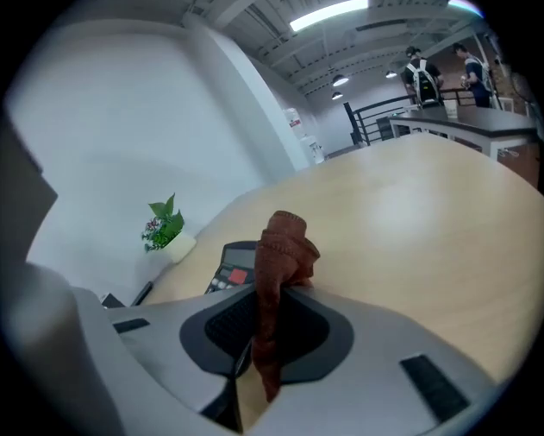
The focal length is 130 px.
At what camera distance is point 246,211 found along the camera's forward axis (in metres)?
0.472

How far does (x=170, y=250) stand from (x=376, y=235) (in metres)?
0.557

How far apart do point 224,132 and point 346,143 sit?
4392 millimetres

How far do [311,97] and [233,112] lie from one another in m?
4.006

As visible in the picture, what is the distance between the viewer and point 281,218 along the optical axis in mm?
109

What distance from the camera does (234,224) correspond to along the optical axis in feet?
1.384

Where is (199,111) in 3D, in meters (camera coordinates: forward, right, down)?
(0.693, -0.511, -0.745)

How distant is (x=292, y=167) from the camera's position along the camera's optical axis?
110.1cm

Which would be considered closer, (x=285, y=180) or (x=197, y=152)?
(x=285, y=180)

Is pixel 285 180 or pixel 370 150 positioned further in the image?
pixel 285 180

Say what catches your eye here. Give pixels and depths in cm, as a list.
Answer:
- brown cloth (285, 249): 9.9 cm

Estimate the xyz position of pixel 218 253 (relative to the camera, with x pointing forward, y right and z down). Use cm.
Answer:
(30.9, -13.5, 8.9)

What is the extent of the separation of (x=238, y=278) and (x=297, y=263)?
0.272 feet

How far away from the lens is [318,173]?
40.4 centimetres

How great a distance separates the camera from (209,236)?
448 millimetres

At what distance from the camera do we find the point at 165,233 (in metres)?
0.376

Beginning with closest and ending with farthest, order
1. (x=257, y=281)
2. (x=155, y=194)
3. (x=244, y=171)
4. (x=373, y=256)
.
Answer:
(x=257, y=281)
(x=373, y=256)
(x=155, y=194)
(x=244, y=171)

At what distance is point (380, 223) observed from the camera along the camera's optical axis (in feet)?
0.468
